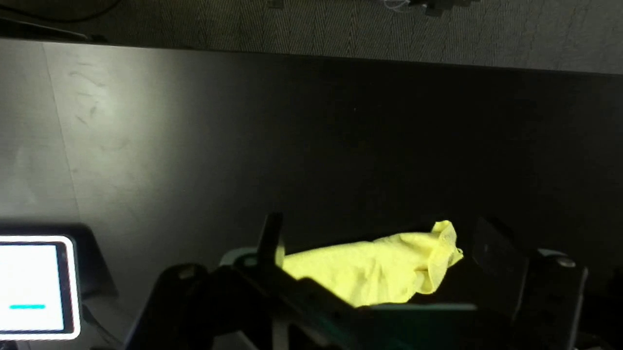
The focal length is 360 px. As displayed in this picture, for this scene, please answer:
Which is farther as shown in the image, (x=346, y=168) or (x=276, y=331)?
(x=346, y=168)

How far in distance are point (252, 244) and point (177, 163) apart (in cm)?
20.0

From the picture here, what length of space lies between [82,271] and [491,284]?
79.6 centimetres

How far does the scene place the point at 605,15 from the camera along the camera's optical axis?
1.19m

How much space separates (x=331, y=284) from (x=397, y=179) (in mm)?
230

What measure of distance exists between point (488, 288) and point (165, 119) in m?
0.68

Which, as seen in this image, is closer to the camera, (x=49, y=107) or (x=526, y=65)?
(x=49, y=107)

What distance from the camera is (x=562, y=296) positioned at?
91mm

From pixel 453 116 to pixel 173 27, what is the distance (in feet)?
3.20

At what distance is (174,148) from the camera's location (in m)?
0.60

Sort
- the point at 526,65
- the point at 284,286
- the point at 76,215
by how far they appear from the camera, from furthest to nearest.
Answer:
the point at 526,65, the point at 76,215, the point at 284,286

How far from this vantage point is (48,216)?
645 mm

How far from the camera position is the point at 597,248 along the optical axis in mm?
680

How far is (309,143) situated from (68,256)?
0.47 metres

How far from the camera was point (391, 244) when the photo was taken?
647 millimetres

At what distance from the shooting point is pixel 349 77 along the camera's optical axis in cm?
55.4

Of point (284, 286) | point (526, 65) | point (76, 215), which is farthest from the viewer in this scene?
point (526, 65)

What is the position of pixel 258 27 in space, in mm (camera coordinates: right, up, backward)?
(-178, 492, -1179)

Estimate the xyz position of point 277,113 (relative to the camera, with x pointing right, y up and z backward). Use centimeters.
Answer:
(-5.7, 10.1, -57.6)

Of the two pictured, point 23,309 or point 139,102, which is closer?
point 139,102

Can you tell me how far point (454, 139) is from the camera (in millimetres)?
593

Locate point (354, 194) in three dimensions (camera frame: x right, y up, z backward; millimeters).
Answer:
(74, -32, -634)

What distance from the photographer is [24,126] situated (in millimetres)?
582
